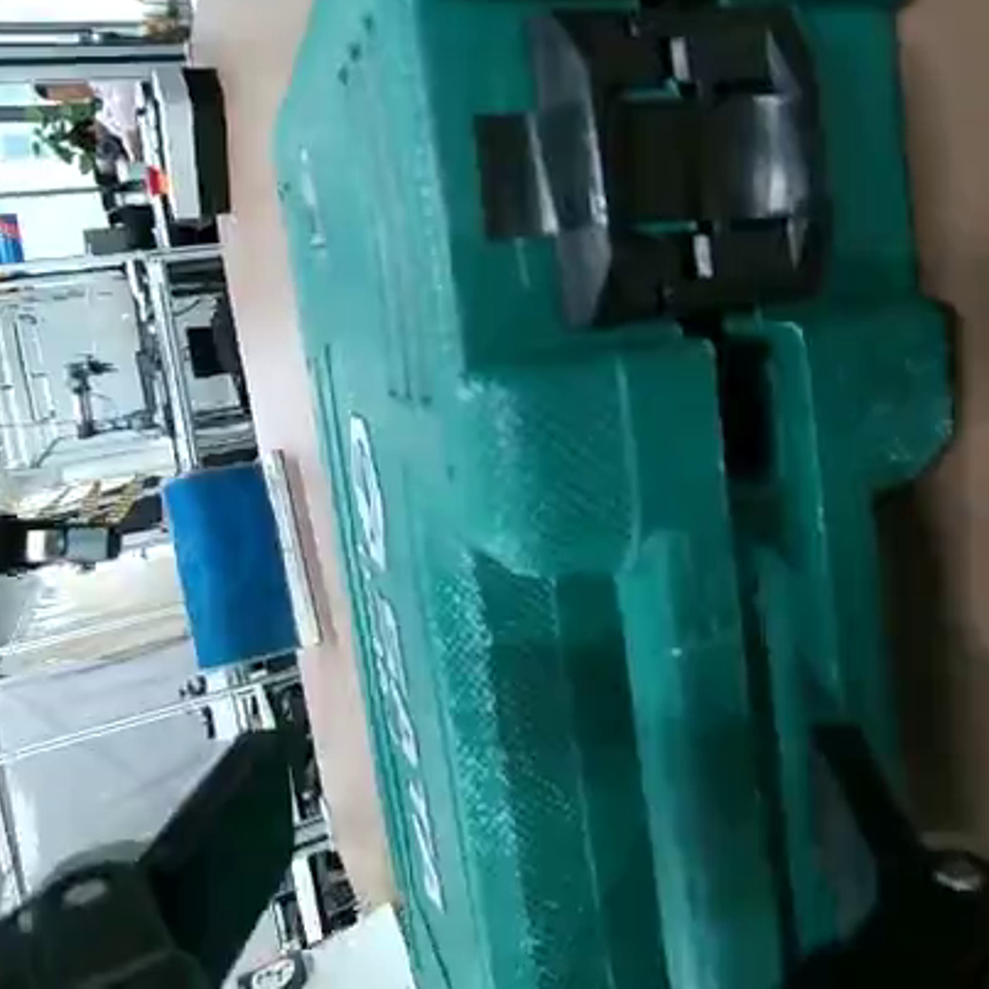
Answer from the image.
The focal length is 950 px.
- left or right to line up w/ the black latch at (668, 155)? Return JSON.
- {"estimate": "right"}
